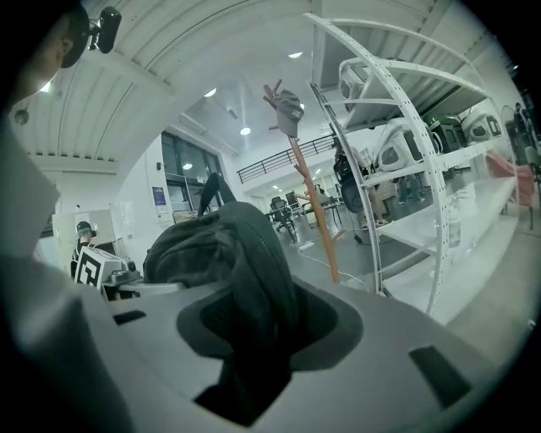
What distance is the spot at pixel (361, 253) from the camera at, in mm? 1210 mm
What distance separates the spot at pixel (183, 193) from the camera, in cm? 366.4 cm
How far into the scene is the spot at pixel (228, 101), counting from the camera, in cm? 334.2 cm
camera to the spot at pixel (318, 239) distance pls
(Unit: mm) 2153 mm
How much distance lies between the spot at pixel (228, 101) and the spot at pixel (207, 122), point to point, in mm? 1157 mm
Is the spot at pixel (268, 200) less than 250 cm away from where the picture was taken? nope
